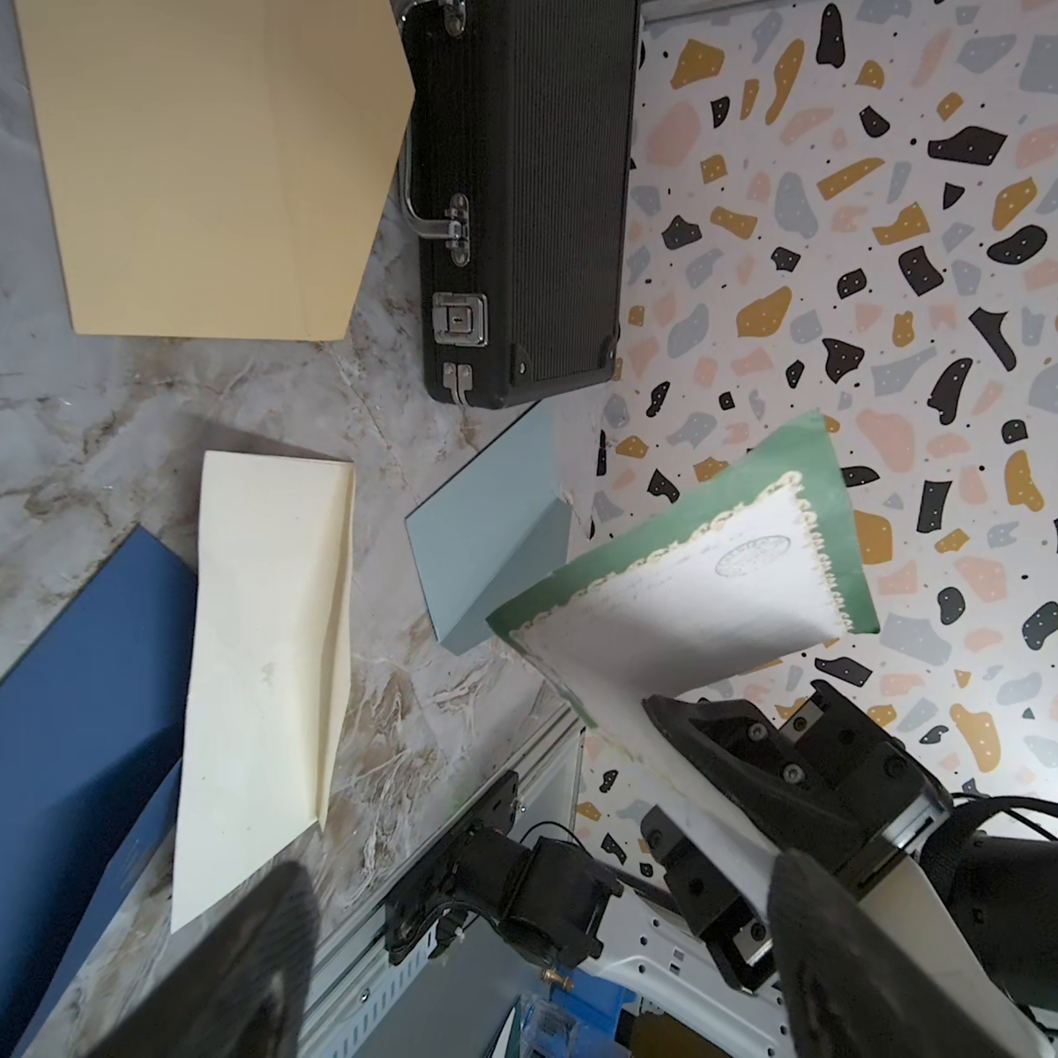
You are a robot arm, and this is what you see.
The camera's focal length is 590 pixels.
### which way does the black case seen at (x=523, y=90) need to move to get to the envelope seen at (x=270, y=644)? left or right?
Left.

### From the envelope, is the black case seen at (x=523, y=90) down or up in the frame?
Up.

